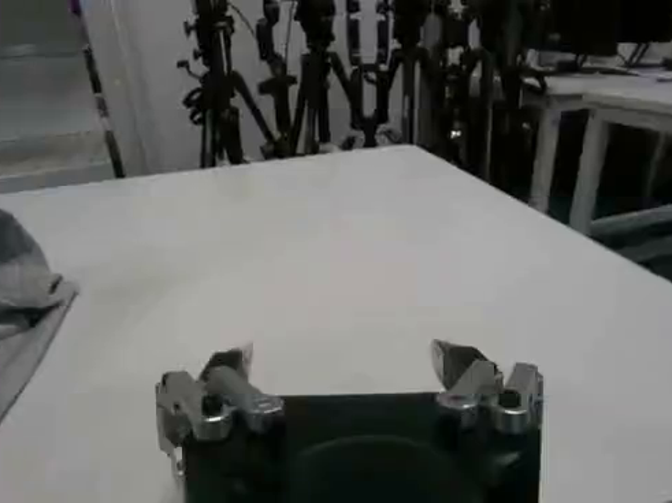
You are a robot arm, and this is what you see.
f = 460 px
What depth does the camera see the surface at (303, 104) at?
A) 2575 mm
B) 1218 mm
B) 1218 mm
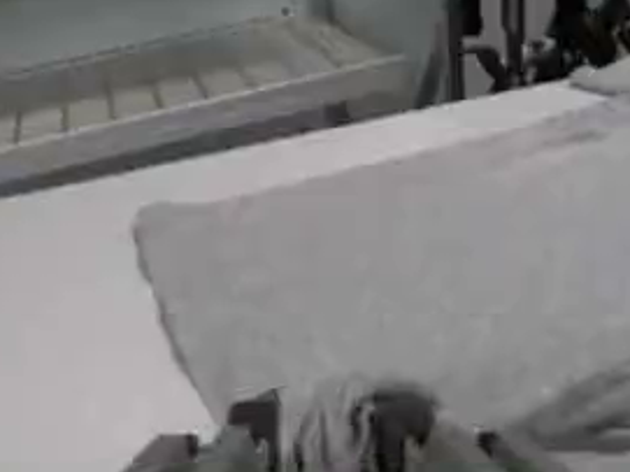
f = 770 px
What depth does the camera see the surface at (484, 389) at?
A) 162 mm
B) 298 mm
B) 298 mm
